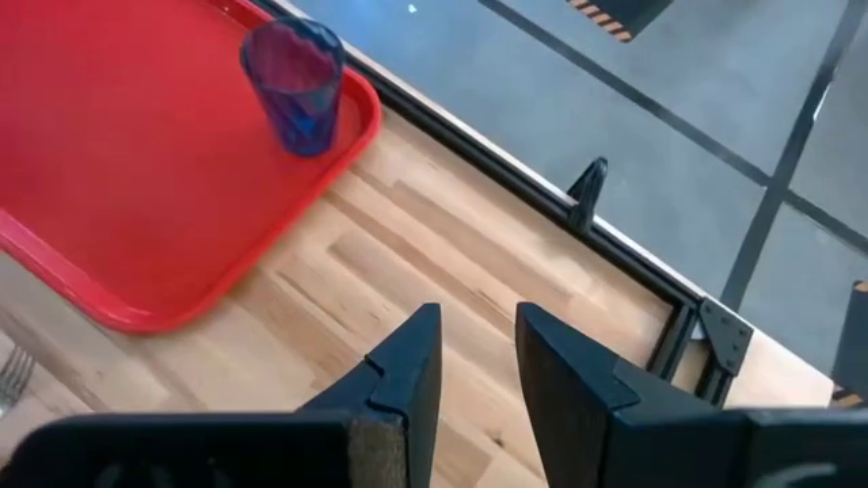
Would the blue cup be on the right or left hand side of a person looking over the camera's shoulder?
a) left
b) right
a) left
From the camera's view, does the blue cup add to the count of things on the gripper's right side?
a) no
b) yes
a) no
